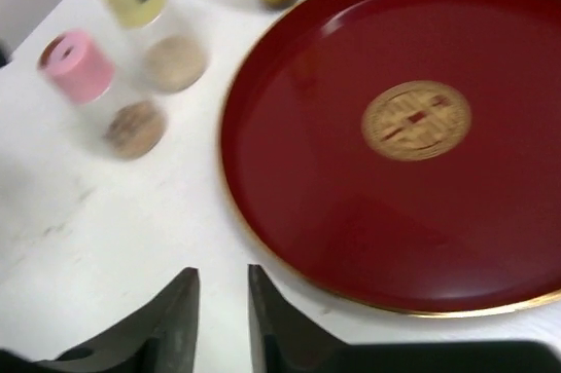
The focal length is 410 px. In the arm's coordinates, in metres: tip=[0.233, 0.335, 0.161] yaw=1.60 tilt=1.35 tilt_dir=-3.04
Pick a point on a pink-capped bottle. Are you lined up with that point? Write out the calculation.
Pink-capped bottle: at (73, 64)
Spot straight below the gripper: (299, 340)
Error right in the image ~ -0.130 m
Error up in the image ~ 0.189 m
Image right, in the arm's axes = (cos(yaw), sin(yaw)) = (cos(1.60), sin(1.60)) = (-0.029, 1.000)
Image up, in the arm's axes = (-sin(yaw), cos(yaw)) = (-1.000, -0.029)
Move = error right * image right + error up * image up = -0.130 * (-0.029, 1.000) + 0.189 * (-1.000, -0.029) = (-0.185, -0.135) m
Target = tip + move = (0.233, 0.335) + (-0.185, -0.135) = (0.048, 0.200) m
Distance to move = sqrt((-0.185)**2 + (-0.135)**2) = 0.229 m
Lined up (within 0.02 m)? 0.229 >= 0.02, so no
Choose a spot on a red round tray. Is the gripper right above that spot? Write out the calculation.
Red round tray: at (393, 121)
Spot straight below the gripper: (299, 340)
Error right in the image ~ 0.086 m
Error up in the image ~ 0.154 m
Image right, in the arm's axes = (cos(yaw), sin(yaw)) = (cos(1.60), sin(1.60)) = (-0.029, 1.000)
Image up, in the arm's axes = (-sin(yaw), cos(yaw)) = (-1.000, -0.029)
Move = error right * image right + error up * image up = 0.086 * (-0.029, 1.000) + 0.154 * (-1.000, -0.029) = (-0.156, 0.082) m
Target = tip + move = (0.233, 0.335) + (-0.156, 0.082) = (0.077, 0.417) m
Distance to move = sqrt((-0.156)**2 + 0.082**2) = 0.176 m
Lined up (within 0.02 m)? 0.176 >= 0.02, so no
